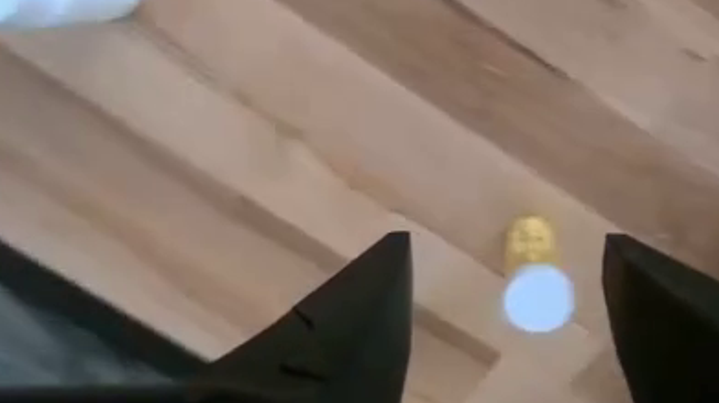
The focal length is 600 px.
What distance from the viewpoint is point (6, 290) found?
345mm

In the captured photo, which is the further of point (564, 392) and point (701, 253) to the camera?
point (564, 392)

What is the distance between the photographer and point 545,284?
0.706ft

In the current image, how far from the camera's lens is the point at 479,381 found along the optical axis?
0.307 m

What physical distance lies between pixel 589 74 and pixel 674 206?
2.89 inches

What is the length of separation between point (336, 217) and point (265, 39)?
0.288ft

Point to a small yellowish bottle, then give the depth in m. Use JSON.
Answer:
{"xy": [532, 279], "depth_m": 0.216}

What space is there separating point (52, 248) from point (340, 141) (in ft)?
0.530

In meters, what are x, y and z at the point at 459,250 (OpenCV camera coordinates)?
(0.048, 0.023, 0.283)

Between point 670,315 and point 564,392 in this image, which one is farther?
point 564,392

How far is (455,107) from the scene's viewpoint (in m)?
0.259

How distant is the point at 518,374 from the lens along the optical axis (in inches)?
11.83

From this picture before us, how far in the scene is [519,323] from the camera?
22.3cm

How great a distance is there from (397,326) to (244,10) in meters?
0.208

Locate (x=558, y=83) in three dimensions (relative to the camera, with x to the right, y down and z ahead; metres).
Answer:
(0.086, -0.051, 0.245)

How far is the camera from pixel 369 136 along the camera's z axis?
0.894 ft

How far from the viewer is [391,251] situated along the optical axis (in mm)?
97

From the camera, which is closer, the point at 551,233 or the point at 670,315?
the point at 670,315
